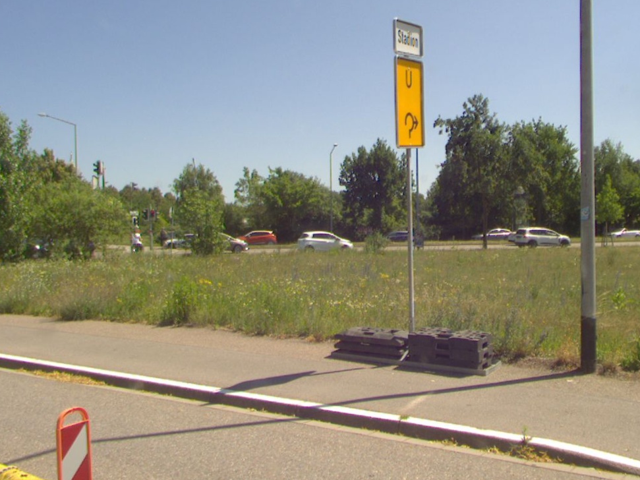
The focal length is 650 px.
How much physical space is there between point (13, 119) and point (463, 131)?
29.7m

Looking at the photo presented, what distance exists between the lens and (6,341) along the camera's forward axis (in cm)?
930

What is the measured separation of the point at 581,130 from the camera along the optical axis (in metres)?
6.16

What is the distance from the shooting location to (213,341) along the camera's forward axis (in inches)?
341

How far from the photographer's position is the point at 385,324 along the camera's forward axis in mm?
8535

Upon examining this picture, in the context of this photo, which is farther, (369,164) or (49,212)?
(369,164)

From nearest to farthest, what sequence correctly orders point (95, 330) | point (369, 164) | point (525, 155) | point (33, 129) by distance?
point (95, 330) → point (33, 129) → point (525, 155) → point (369, 164)

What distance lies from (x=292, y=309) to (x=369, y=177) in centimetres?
5954

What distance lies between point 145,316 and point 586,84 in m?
7.46

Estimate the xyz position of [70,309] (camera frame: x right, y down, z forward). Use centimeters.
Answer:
(-412, 110, 1110)

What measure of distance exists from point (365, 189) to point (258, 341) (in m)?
61.1

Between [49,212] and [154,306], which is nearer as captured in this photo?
[154,306]

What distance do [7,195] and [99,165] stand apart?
19963 mm

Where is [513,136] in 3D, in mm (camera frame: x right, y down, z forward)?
(13489, -6921, 44156)

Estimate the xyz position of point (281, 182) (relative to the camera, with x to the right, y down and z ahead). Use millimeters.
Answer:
(-3923, -5793, 68948)

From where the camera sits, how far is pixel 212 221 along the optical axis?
32980mm

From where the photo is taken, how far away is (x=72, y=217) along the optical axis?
86.7 ft

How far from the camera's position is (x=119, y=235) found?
27.8 meters

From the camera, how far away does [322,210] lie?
75.3m

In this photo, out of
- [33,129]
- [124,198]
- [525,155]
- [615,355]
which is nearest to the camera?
[615,355]

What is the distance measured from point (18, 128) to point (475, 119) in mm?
30075

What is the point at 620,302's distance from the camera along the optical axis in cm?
1055

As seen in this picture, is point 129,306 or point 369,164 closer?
point 129,306
